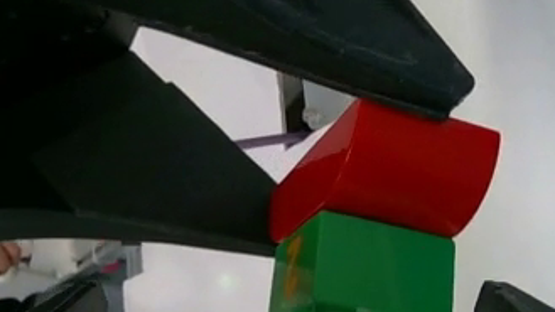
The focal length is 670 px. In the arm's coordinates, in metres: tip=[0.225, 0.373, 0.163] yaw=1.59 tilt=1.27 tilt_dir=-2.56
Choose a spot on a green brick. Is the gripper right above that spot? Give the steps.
Green brick: at (370, 284)
Going straight down, the gripper lands at: (290, 296)
Error right in the image ≈ 0.021 m
Error up in the image ≈ 0.004 m
Image right, in the arm's axes = (cos(yaw), sin(yaw)) = (cos(1.59), sin(1.59)) = (-0.019, 1.000)
Image up, in the arm's axes = (-sin(yaw), cos(yaw)) = (-1.000, -0.019)
Move = error right * image right + error up * image up = 0.021 * (-0.019, 1.000) + 0.004 * (-1.000, -0.019) = (-0.004, 0.021) m
Goal = tip + move = (0.225, 0.373) + (-0.004, 0.021) = (0.221, 0.394) m
Distance to move = sqrt((-0.004)^2 + 0.021^2) = 0.021 m
Lined up (within 0.02 m)? 0.021 >= 0.02, so no
